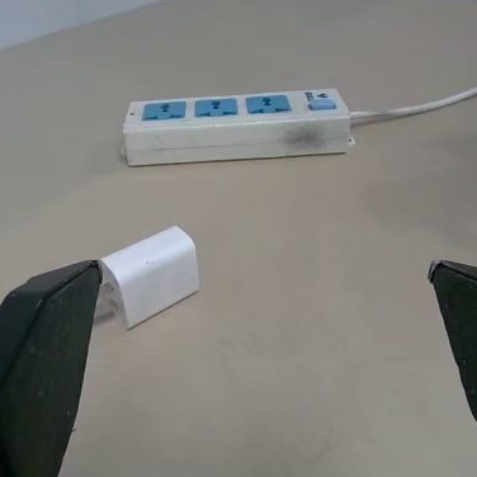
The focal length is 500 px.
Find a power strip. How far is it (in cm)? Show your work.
Pixel: (296, 123)
Endpoints: (124, 134), (348, 120)
Span in the image = √((348 − 124)² + (134 − 120)²) = 224 px
Actual span ≈ 17.4 cm
Depth = focal length × actual span ÷ span in the image = 500 × 17.4 ÷ 224 = 38.8 cm
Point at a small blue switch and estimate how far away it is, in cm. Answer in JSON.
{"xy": [319, 104], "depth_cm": 39.8}
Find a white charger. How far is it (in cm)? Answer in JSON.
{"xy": [149, 275], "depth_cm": 26.3}
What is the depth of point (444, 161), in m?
0.390
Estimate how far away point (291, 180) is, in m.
0.383
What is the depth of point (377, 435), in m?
0.218
